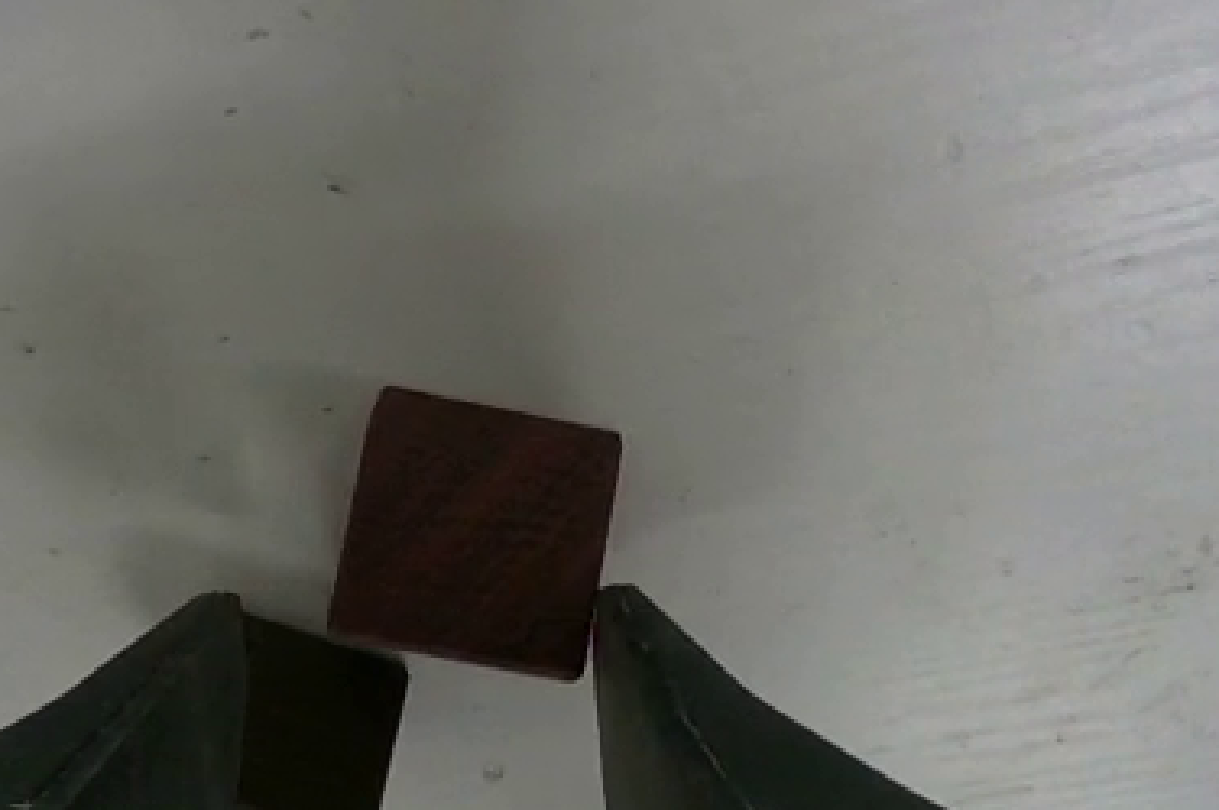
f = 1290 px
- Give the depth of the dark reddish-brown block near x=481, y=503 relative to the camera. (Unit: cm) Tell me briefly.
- The range from the camera to the dark reddish-brown block near x=481, y=503 is 14.4 centimeters.
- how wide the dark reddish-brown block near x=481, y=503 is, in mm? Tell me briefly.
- The true width of the dark reddish-brown block near x=481, y=503 is 29 millimeters.
